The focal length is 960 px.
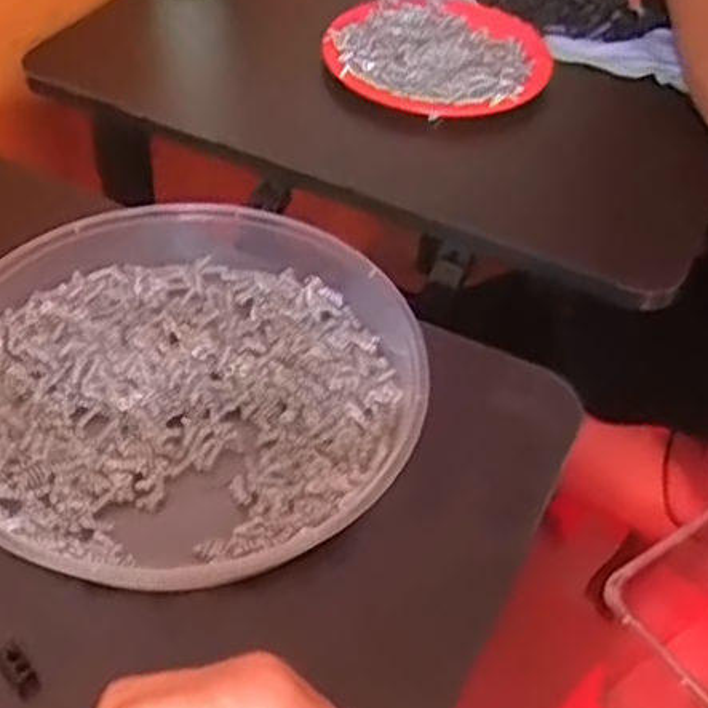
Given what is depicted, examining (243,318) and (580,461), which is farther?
(580,461)

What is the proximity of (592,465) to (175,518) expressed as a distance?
2.142 ft

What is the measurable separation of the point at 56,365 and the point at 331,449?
0.480ft

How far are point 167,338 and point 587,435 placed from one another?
59.4 cm

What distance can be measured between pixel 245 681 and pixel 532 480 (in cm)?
23.3

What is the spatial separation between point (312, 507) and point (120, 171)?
41.0 centimetres

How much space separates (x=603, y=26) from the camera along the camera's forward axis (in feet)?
2.50

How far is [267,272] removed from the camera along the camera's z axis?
0.54 m

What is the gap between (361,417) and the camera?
46.1 centimetres

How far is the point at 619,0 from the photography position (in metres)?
0.77

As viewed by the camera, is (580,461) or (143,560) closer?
(143,560)

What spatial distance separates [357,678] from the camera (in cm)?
42.3

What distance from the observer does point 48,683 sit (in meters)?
0.38

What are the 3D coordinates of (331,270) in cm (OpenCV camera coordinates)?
(-1.2, -4.6, 52.5)

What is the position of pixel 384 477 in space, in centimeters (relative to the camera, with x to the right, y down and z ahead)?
(1.3, 5.5, 42.5)

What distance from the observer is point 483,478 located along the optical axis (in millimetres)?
467

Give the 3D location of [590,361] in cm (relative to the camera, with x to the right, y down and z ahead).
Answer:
(20.4, 0.7, 82.8)

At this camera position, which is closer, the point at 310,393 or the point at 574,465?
the point at 310,393

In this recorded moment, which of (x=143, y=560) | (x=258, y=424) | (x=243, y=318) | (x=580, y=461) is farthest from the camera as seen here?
(x=580, y=461)

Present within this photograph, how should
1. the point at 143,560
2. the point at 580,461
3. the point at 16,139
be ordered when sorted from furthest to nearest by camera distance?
the point at 580,461 → the point at 16,139 → the point at 143,560

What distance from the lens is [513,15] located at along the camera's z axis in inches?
30.25

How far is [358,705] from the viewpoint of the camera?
1.381ft

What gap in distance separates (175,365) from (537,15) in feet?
1.51
